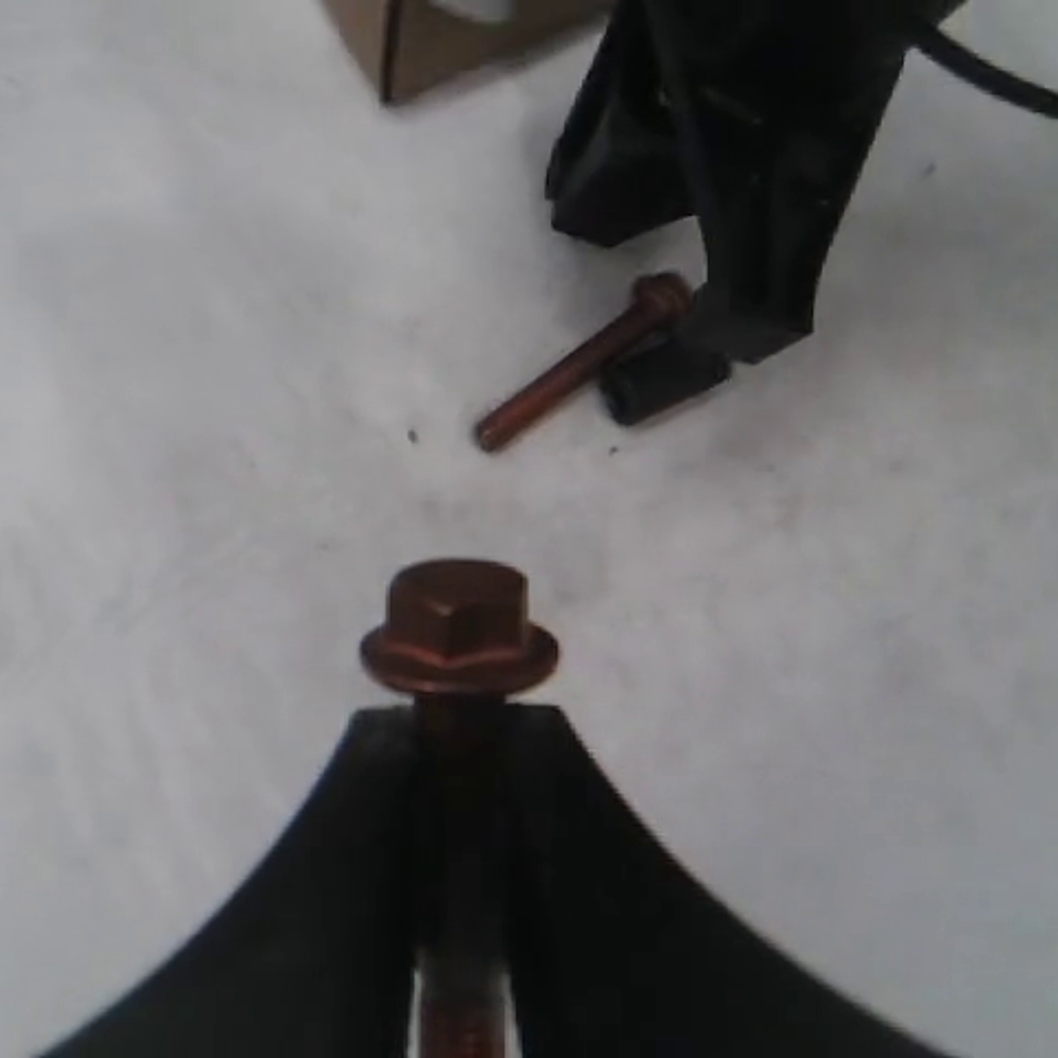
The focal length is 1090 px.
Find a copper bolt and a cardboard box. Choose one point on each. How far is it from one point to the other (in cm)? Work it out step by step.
Copper bolt: at (662, 298), depth ≈ 30.6 cm
Cardboard box: at (413, 45), depth ≈ 30.5 cm
Offset in the image plane ≈ 9.9 cm
Depth offset = 30.6 - 30.5 = 0.1 cm
Total distance = √(offset in the image plane² + depth offset²) = √(9.9² + 0.1²) = 9.9 cm
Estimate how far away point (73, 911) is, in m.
0.253
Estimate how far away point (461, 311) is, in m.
0.310
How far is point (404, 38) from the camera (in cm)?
30.0
